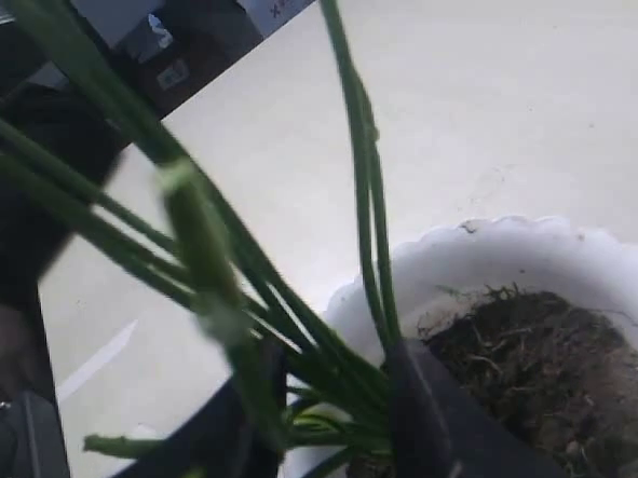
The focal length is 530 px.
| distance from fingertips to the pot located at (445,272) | 0.058 metres. |
